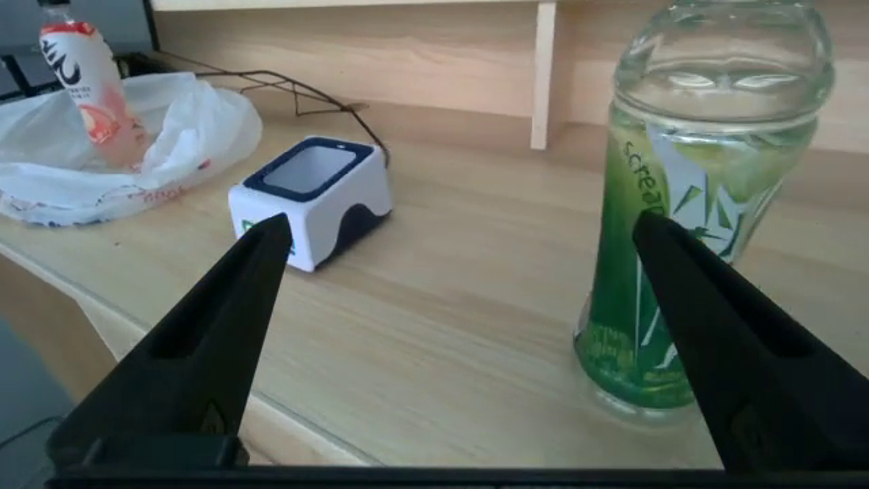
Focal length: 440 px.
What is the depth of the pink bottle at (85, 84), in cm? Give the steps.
Real size ~ 6.5 cm
Edge pixels: (69, 94), (116, 68)
Apparent size = sqrt((116 - 69)**2 + (94 - 68)**2) = 54 px
Distance = focal length * real size / apparent size = 440 * 6.5 / 54 = 53.0 cm
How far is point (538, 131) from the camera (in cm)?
53.1
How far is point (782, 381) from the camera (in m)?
0.068
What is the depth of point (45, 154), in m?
0.607
